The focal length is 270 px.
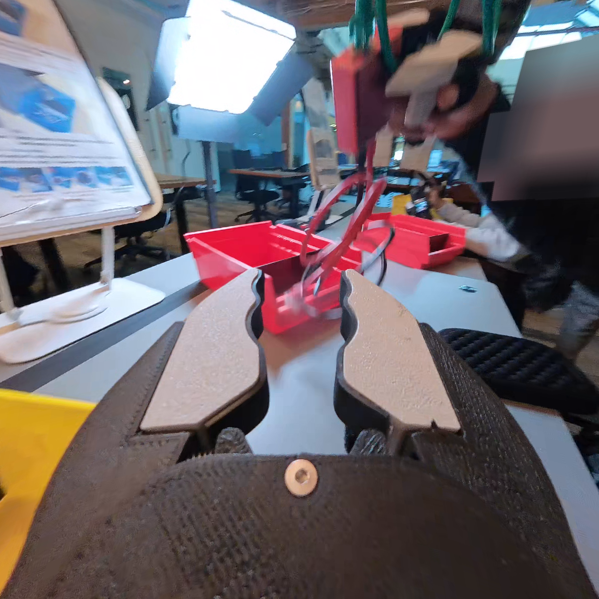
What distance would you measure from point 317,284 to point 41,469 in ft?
0.939

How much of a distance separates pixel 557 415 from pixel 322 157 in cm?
117.3

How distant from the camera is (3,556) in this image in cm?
19.2

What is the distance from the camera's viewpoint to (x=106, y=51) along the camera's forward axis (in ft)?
12.650

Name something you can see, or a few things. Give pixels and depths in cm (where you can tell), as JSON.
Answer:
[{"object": "red bin", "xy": [231, 247]}, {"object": "switch", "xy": [347, 100], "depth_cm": 19.5}]

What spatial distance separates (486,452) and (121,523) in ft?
0.227

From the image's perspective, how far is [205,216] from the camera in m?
4.381

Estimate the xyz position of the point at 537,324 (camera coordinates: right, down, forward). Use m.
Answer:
(1.633, 0.161, 1.849)

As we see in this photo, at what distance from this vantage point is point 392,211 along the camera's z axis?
4.486 feet

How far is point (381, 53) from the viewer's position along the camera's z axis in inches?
7.18

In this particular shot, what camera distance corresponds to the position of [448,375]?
0.075 metres

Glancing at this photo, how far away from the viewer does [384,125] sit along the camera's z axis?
0.230 m

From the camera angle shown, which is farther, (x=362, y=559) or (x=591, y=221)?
(x=591, y=221)

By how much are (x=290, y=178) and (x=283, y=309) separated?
354.1cm

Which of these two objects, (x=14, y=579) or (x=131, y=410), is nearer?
(x=14, y=579)

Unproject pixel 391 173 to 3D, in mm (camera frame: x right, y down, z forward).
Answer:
(1049, -1454, 3053)

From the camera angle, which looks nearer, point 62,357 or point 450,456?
point 450,456

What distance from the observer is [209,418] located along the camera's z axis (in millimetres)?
65
